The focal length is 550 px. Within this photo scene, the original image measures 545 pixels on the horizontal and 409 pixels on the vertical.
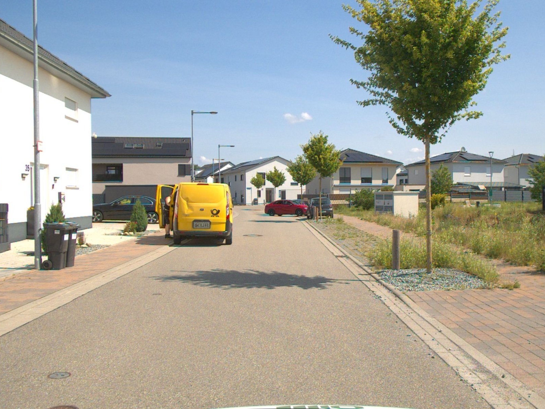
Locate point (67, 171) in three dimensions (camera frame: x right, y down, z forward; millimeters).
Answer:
(-8139, -1251, 22184)

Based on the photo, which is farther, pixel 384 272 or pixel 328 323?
pixel 384 272

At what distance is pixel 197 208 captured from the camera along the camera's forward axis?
1787cm

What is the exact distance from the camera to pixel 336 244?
1893cm

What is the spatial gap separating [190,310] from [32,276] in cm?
463

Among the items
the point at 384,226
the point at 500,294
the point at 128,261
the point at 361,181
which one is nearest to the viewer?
the point at 500,294

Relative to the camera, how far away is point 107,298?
28.3 ft

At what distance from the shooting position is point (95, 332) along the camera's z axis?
648cm

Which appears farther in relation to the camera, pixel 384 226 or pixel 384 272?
pixel 384 226

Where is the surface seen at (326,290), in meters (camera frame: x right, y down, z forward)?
(0.94, 1.44, 9.65)

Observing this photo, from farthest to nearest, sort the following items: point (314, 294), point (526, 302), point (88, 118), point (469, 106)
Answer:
point (88, 118), point (469, 106), point (314, 294), point (526, 302)

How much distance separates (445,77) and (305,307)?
191 inches

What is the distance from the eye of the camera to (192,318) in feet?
23.7

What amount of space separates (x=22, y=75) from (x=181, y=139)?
58.3 metres

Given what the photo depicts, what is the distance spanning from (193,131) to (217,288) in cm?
2503

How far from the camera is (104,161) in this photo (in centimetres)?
6993

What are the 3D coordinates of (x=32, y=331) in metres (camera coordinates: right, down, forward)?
(-2.84, 1.43, 6.60)

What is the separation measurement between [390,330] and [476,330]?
1001 mm

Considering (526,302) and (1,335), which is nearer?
(1,335)

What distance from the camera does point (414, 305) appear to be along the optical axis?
8.14 m

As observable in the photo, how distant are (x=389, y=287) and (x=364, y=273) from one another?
188 cm

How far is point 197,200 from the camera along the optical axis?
58.6ft

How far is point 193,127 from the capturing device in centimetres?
3378
